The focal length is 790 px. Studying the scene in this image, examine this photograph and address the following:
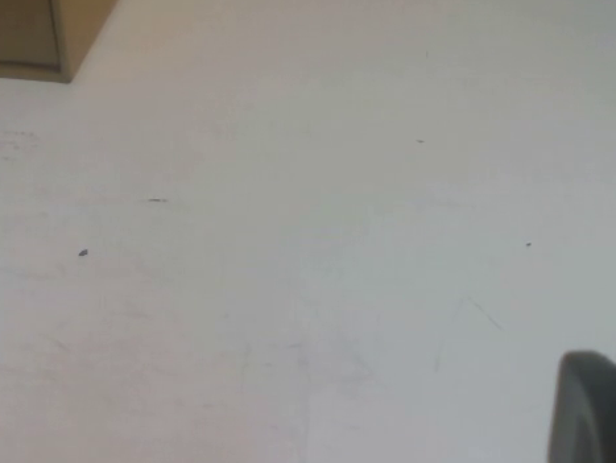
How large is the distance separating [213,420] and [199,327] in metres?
0.044

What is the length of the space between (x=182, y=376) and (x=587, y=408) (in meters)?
0.204

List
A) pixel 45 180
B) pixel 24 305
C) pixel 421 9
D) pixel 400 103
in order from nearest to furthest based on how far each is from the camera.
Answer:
pixel 24 305 < pixel 45 180 < pixel 400 103 < pixel 421 9

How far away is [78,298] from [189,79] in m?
0.184

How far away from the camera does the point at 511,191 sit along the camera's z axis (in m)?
0.387

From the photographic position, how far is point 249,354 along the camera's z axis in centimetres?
29.5

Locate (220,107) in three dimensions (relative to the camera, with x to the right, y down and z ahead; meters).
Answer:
(-0.047, -0.067, 0.435)

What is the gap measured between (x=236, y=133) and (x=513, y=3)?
0.262m

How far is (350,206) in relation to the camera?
0.371 meters

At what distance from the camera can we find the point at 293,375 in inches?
11.36

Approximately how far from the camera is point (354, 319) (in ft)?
1.024

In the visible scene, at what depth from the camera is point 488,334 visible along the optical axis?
310 mm

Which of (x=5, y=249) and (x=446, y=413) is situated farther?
(x=5, y=249)

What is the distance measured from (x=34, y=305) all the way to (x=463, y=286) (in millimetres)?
172

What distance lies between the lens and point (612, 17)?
21.98 inches

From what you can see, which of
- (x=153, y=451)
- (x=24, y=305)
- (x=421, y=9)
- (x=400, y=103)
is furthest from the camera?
(x=421, y=9)

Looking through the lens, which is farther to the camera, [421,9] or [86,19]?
[421,9]

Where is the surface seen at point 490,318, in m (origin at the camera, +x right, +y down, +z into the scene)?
(0.073, 0.035, 0.317)

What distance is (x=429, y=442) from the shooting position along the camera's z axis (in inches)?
10.57

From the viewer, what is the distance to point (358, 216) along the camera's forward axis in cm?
36.5

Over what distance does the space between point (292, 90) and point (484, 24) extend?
162mm

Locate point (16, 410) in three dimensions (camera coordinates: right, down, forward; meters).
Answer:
(-0.098, 0.061, 0.270)

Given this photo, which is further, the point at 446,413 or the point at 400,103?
the point at 400,103
